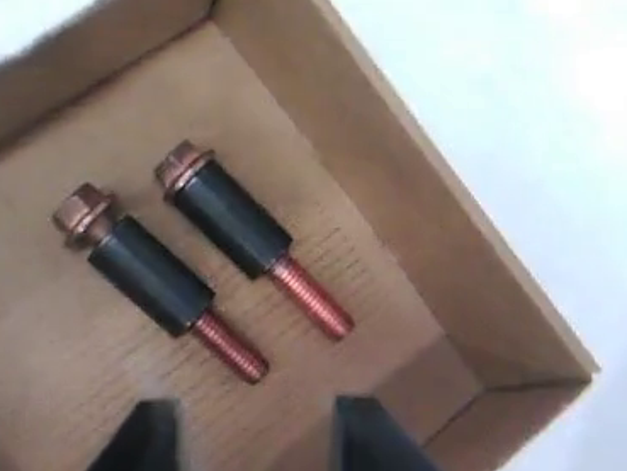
<question>What's the as-the-crow-flies distance from the point at (228, 123) to the point at (316, 459)? Answer in inches.</question>
<answer>Somewhere around 4.7 inches.</answer>
<question>Give me the depth of the point at (114, 403). Answer in inches.</question>
<answer>Depth: 10.4 inches.</answer>
<question>Which object lies further away from the lens, the point at (106, 109) or the point at (123, 461)?</question>
<answer>the point at (106, 109)</answer>
<question>What's the camera's distance to the point at (566, 135)? Answer in inches.</question>
<answer>Around 13.1 inches.</answer>
<question>Give the depth of the point at (228, 123) relative to the camera. Answer in inches.</question>
<answer>I'd say 11.6 inches.</answer>
<question>what's the real distance the point at (123, 461) to the point at (566, 135)
Answer in inches.</question>
<answer>Approximately 10.8 inches.</answer>
